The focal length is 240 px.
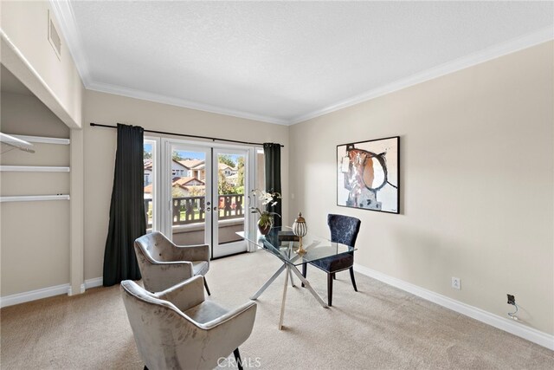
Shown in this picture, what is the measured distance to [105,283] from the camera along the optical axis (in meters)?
3.07

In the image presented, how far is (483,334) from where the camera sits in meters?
2.17

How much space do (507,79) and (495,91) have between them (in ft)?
0.39

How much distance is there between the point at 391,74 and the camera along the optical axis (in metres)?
2.82

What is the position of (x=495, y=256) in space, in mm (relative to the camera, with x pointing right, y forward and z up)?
(2107, 2301, -684)

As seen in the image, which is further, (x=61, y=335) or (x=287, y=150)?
(x=287, y=150)

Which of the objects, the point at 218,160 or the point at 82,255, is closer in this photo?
the point at 82,255

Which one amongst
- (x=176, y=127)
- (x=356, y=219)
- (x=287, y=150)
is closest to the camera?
(x=356, y=219)

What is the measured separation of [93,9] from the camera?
1.77 m

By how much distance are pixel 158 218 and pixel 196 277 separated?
208 centimetres

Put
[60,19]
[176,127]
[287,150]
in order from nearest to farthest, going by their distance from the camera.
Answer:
[60,19] < [176,127] < [287,150]

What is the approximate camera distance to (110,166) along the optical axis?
10.4 ft

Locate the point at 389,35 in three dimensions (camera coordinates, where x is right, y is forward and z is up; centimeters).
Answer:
(97, 207, 130)

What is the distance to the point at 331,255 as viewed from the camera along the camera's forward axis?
237cm

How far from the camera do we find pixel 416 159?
114 inches

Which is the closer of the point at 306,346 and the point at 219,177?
the point at 306,346

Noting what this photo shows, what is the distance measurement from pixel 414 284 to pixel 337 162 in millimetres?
1992

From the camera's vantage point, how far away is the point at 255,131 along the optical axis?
15.0 ft

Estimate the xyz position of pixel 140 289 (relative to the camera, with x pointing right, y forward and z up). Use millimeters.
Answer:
(-787, 1378, -605)

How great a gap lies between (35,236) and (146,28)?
2.65 metres

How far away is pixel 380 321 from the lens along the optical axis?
2354 mm

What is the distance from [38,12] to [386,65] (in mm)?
2890

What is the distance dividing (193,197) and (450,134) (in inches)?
144
